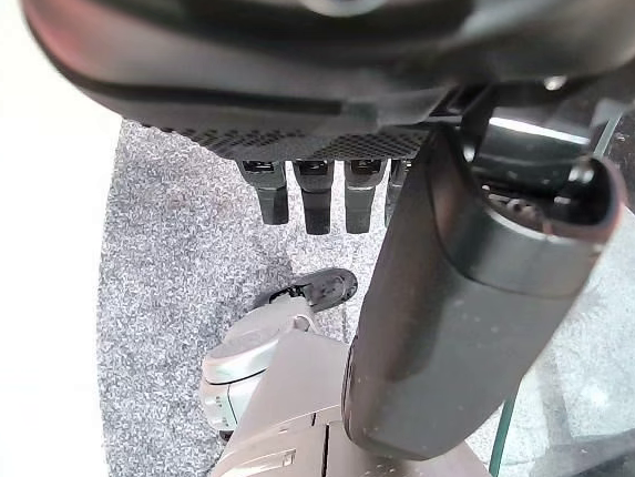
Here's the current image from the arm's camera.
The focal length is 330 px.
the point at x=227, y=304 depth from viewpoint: 59.2 centimeters
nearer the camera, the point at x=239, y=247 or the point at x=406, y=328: The point at x=406, y=328
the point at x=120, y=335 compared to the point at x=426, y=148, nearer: The point at x=426, y=148
